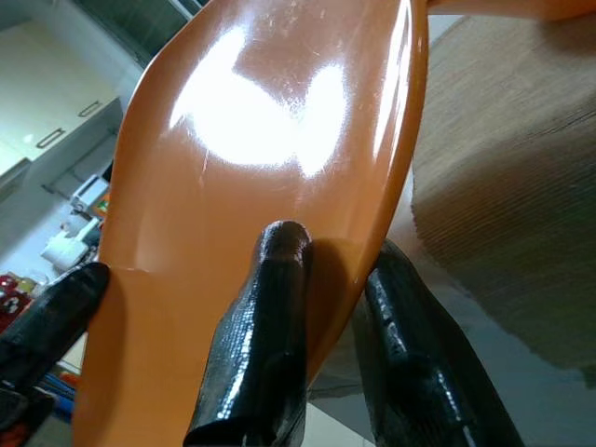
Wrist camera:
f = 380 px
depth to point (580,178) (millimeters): 120
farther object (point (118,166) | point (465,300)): point (118,166)
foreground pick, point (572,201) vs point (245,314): point (245,314)
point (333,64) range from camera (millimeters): 127
